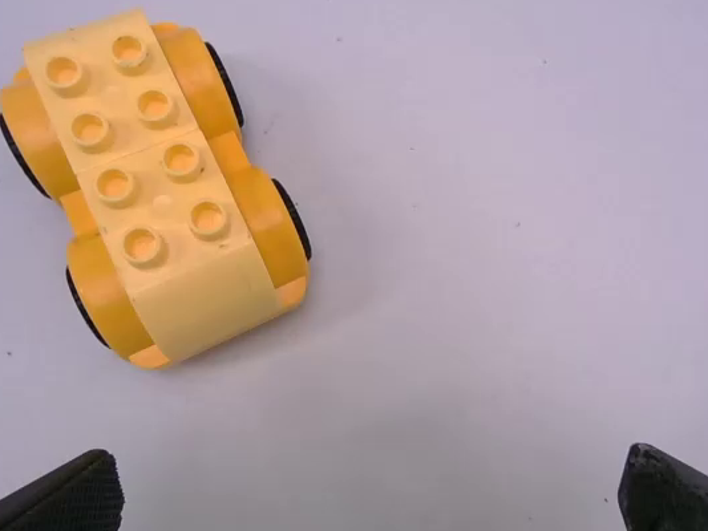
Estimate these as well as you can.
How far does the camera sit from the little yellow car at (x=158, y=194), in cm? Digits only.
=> 12.6
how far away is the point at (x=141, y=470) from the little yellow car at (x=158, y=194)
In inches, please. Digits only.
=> 3.1
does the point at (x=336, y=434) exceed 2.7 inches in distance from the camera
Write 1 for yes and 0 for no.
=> 1
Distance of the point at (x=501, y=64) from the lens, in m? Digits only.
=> 0.193
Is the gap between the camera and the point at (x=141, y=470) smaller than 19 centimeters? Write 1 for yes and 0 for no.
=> 1
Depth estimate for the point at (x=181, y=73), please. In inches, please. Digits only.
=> 5.6
